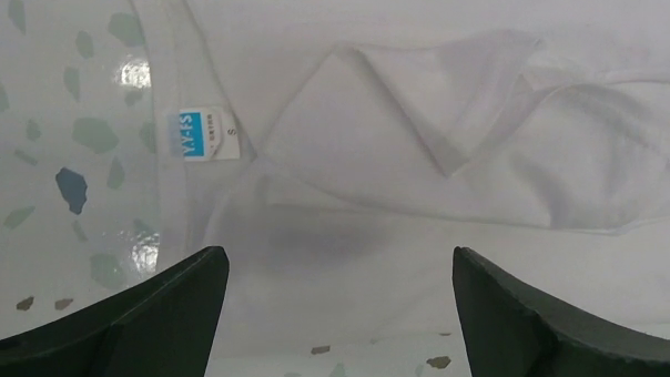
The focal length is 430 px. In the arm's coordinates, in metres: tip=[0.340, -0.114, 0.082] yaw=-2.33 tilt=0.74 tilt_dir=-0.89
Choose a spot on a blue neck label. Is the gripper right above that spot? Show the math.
Blue neck label: pixel (199, 133)
Where the gripper would land: (327, 217)
Offset right in the picture ~ -0.061 m
Offset up in the picture ~ 0.041 m
Picture right, in the arm's axes = (cos(yaw), sin(yaw)) = (cos(-2.33), sin(-2.33)) = (-0.688, -0.725)
Picture up, in the arm's axes = (-sin(yaw), cos(yaw)) = (0.725, -0.688)
Move = offset right * picture right + offset up * picture up = -0.061 * (-0.688, -0.725) + 0.041 * (0.725, -0.688) = (0.072, 0.016) m
New position = tip + move = (0.340, -0.114) + (0.072, 0.016) = (0.412, -0.098) m
Distance to move = sqrt(0.072**2 + 0.016**2) = 0.074 m
Lined up (within 0.02 m)? 0.074 >= 0.02, so no
